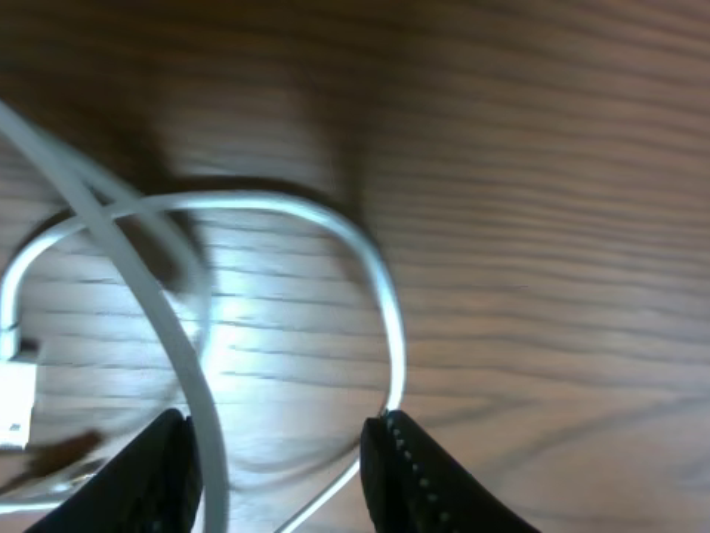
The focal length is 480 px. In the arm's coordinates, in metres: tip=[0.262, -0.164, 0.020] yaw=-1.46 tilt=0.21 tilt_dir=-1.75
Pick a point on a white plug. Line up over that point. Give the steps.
White plug: pixel (3, 403)
Going straight down, the gripper lands at: (258, 343)
Gap right in the image ≈ -0.063 m
Gap up in the image ≈ -0.010 m
Image right, in the arm's axes = (cos(yaw), sin(yaw)) = (cos(-1.46), sin(-1.46)) = (0.111, -0.994)
Image up, in the arm's axes = (-sin(yaw), cos(yaw)) = (0.994, 0.111)
Move = gap right × image right + gap up × image up = -0.063 × (0.111, -0.994) + (-0.010) × (0.994, 0.111) = (-0.017, 0.062) m
Target = tip + move = (0.262, -0.164) + (-0.017, 0.062) = (0.245, -0.102) m
Distance to move = √((-0.017)² + 0.062²) = 0.064 m
Lined up before moving (within 0.02 m)? 0.064 ≥ 0.02, so no
